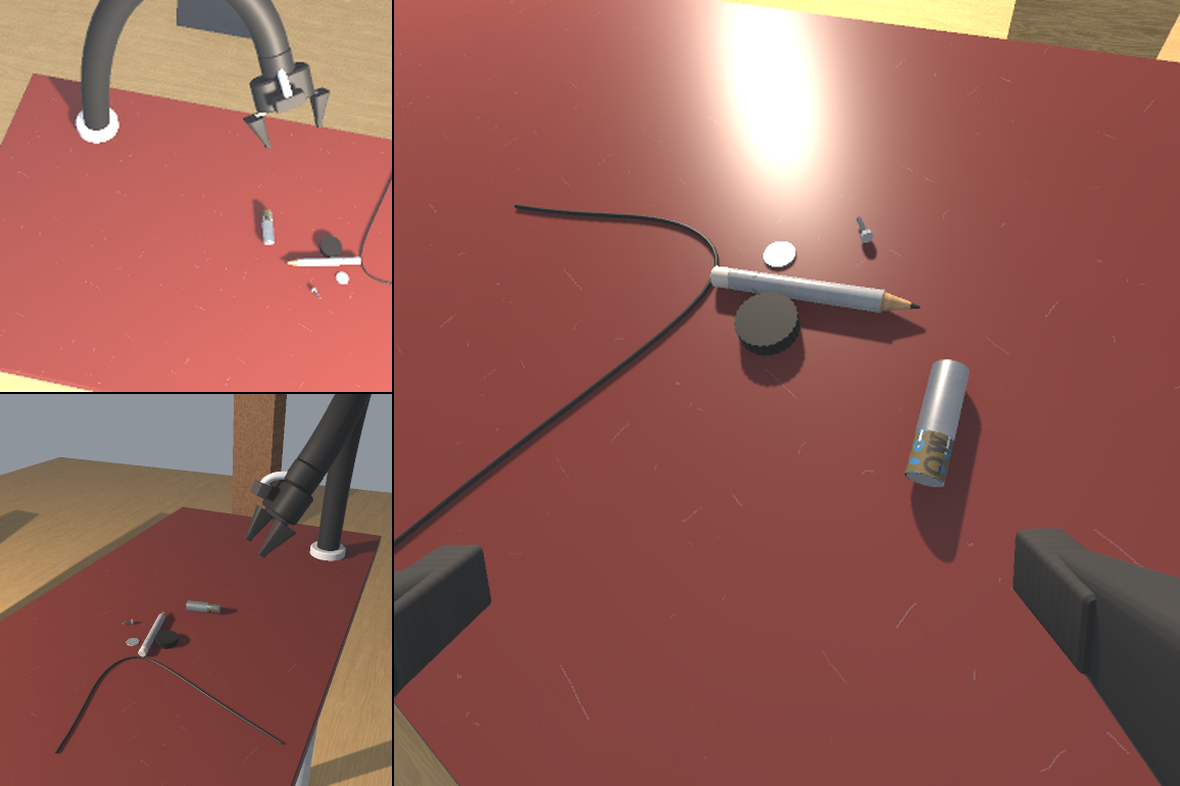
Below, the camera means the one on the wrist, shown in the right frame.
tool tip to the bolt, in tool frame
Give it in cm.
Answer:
6.0 right, then 10.3 up, then 26.3 forward
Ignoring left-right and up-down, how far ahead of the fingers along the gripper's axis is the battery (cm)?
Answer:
16.1
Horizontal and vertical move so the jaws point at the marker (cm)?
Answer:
2.0 right, then 6.2 up
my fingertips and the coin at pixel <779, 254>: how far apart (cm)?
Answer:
28.9
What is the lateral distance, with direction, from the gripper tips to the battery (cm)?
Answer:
8.6 right
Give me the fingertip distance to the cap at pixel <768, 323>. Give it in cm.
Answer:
23.1
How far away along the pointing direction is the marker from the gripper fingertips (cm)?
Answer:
23.6
